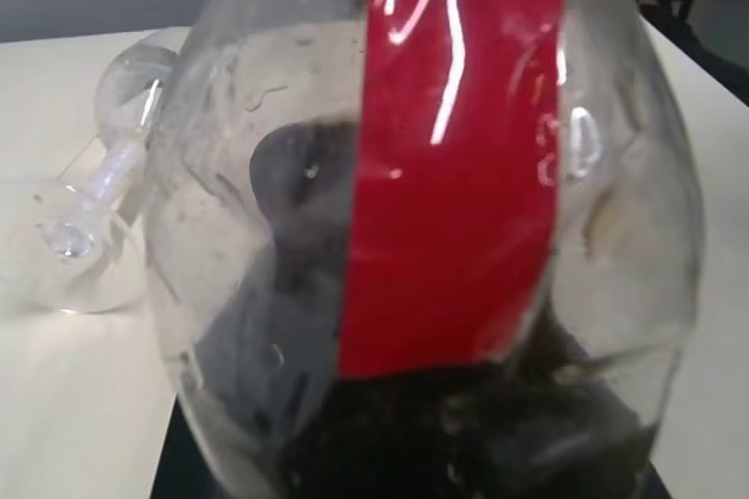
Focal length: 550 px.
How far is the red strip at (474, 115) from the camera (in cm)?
5.7
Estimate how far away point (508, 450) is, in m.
0.065
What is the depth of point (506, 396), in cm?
6.4
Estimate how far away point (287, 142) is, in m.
0.085
